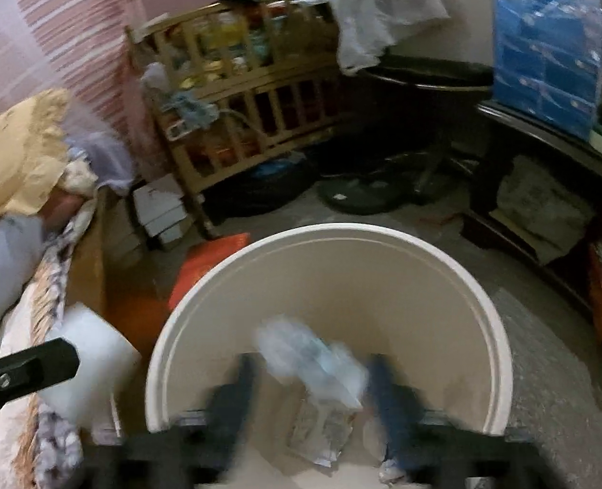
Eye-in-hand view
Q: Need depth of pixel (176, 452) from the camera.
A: around 2.2 in
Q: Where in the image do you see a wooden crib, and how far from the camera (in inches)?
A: (248, 106), 36.3 in
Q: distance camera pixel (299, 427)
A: around 13.3 in
